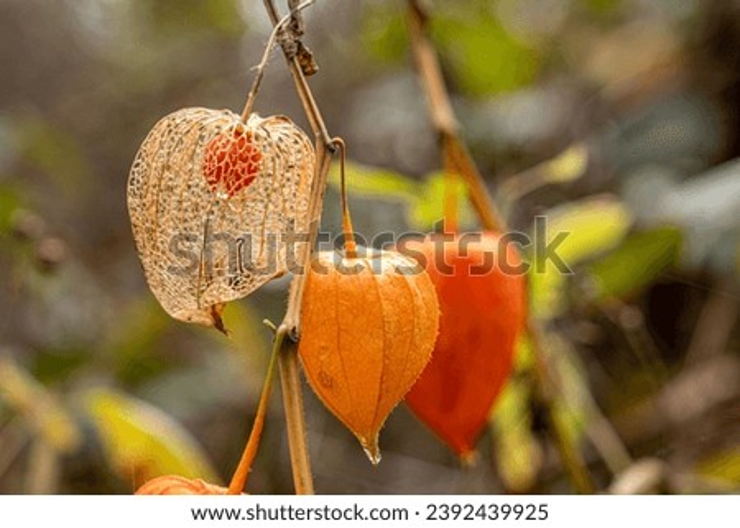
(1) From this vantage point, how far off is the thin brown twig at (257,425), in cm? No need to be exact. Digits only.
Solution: 31
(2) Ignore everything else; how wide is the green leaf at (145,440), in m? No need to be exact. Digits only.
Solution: 0.02
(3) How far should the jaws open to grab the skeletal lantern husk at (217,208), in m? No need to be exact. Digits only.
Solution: 0.04
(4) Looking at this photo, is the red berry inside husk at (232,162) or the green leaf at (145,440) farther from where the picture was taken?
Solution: green leaf
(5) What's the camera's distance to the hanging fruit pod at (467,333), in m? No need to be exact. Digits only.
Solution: 0.40
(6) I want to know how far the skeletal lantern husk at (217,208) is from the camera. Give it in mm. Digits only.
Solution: 351
